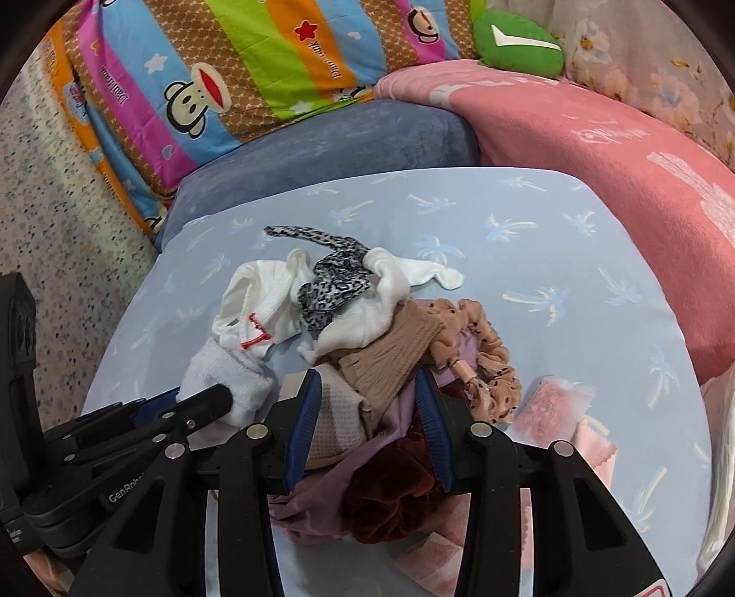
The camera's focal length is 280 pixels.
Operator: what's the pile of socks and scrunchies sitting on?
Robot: It's on a surface covered with palm-tree-print fabric.
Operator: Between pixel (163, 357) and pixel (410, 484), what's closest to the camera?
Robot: pixel (410, 484)
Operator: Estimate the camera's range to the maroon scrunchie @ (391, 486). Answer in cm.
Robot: around 9.4 cm
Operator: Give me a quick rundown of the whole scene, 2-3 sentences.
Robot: A black gripper is held over a pile of small fabric items, including socks and scrunchies, on a light surface with a palm tree print. Behind the pile are padded, fabric-covered furnishings and a striped cartoon monkey fabric. Patterned fabric also hangs at the left and in the upper right.
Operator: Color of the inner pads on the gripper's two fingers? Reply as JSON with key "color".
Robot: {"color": "blue"}
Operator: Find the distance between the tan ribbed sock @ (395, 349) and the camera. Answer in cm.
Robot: around 13.4 cm
